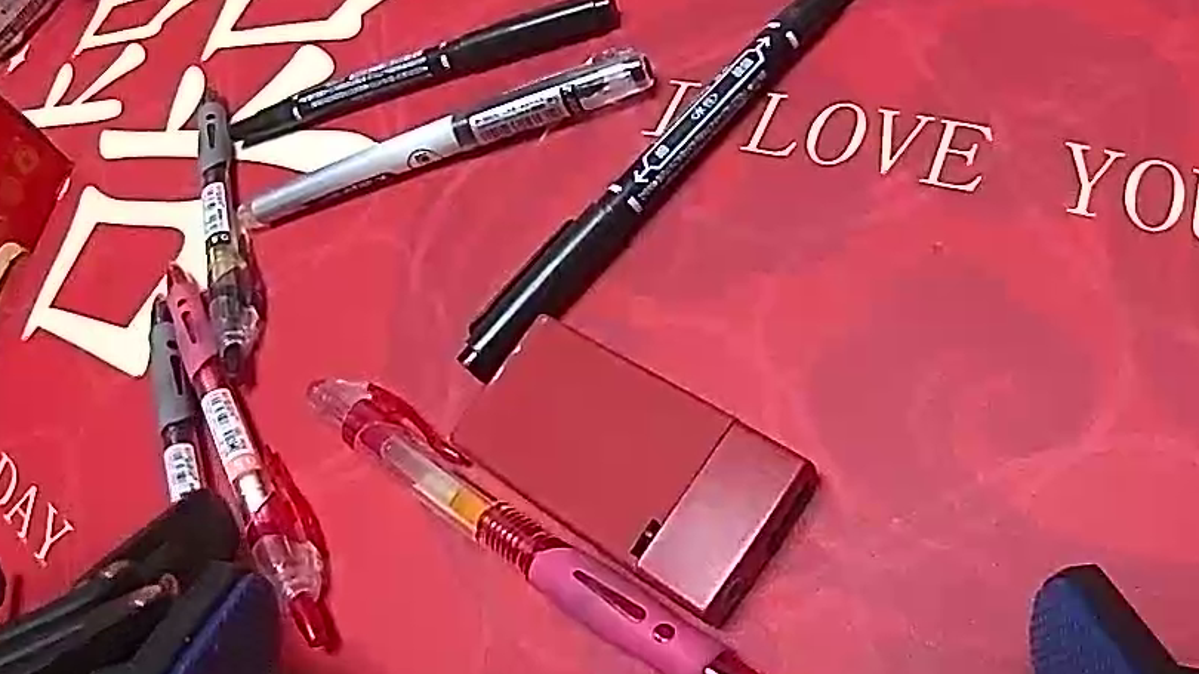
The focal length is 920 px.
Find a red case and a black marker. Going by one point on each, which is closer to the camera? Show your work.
Red case: pixel (656, 474), depth ≈ 16.7 cm
Black marker: pixel (598, 234), depth ≈ 20.4 cm
Comparison: 16.7 < 20.4
Closer to the camera: red case
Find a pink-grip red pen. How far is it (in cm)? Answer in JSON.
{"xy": [286, 548], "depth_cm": 19.1}
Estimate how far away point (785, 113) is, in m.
0.213
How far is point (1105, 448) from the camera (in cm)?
14.9
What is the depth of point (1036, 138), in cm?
18.6
